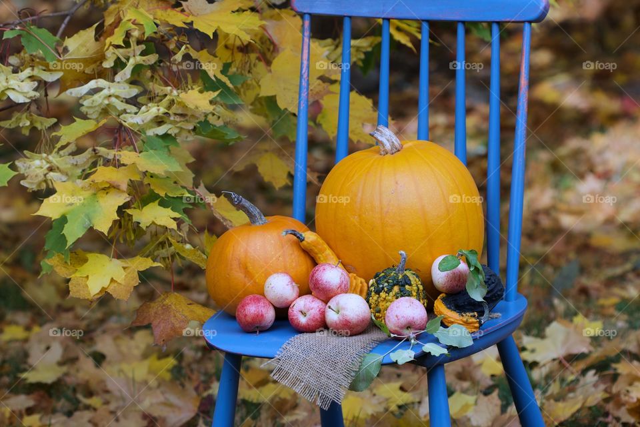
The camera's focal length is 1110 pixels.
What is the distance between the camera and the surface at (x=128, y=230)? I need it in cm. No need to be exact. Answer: 167 centimetres.
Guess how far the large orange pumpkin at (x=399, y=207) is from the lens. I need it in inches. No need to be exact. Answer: 59 inches.
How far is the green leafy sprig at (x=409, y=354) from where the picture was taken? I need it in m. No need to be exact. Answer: 1.33 metres.
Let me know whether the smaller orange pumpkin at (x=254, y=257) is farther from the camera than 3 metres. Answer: Nope.
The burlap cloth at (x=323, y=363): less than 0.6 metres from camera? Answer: Nope.
